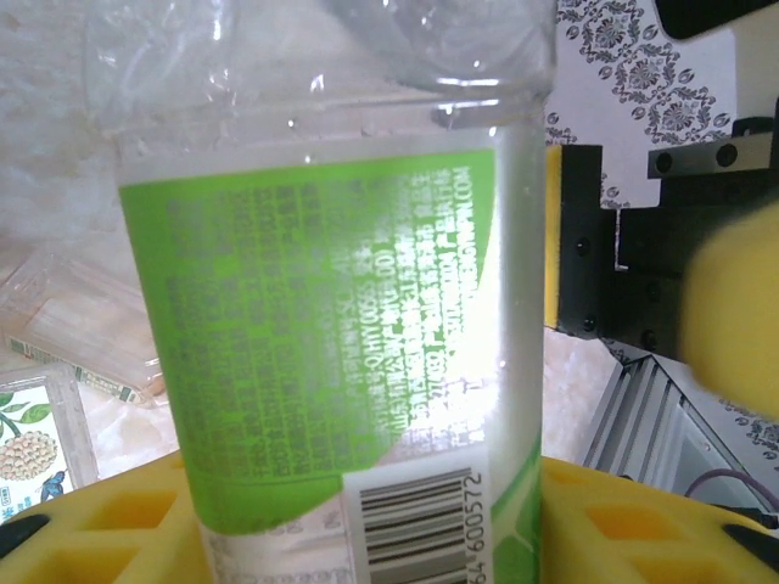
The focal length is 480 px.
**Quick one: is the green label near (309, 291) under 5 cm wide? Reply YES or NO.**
YES

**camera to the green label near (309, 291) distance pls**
0.049 m.

